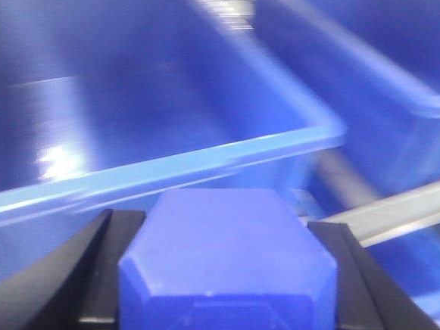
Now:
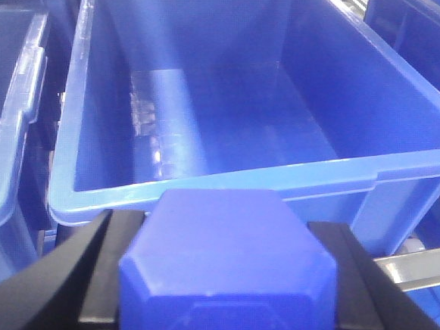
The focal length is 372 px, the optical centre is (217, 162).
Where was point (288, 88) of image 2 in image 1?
[180, 88]
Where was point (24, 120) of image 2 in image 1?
out of view
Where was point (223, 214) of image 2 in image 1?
moved
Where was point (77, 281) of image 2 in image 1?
on the gripper
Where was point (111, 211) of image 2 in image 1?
on the gripper
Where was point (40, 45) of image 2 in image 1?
out of view
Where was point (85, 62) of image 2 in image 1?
out of view
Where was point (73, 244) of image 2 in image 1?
on the gripper
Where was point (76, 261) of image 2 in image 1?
on the gripper
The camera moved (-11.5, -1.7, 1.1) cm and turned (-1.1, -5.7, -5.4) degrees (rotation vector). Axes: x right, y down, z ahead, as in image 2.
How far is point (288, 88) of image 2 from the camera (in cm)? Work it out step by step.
Match in image 1: (180, 88)
Lens distortion: small
With the camera's turn undone = (180, 88) rotated by (1.1, 5.7, 5.4) degrees = (224, 79)
Parallax in x = 224 - 288 = -64 px
Pixels from centre = 224 - 217 = 7 px
Depth = (focal length × move right - pixels from centre × move ahead) / parallax = (372 × (-11.5) - 7 × 1.1) / (-64) = (-4278 - 7.7) / (-64) = -4285.7 / (-64) = 67.0 cm
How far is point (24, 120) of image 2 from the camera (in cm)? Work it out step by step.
Match in image 1: out of view, so can't triangulate
Depth by eye ≈ 33.2 cm
